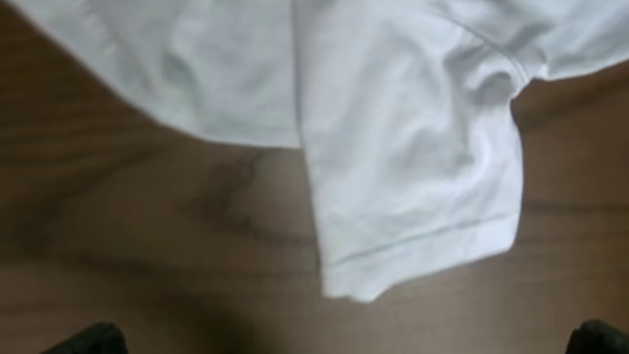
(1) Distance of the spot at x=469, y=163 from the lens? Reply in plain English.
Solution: The camera is 202 mm from the spot at x=469, y=163.
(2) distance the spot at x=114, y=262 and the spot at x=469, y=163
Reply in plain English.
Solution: About 174 mm apart.
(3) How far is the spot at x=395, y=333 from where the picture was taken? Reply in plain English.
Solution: I'd say 255 mm.
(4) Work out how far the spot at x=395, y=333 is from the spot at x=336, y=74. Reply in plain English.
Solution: 149 mm or so.
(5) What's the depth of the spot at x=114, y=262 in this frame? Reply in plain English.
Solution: The camera is 232 mm from the spot at x=114, y=262.
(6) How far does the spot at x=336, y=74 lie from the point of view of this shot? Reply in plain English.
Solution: 187 mm.
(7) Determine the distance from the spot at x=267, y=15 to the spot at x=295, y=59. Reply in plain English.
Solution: I'd say 20 mm.
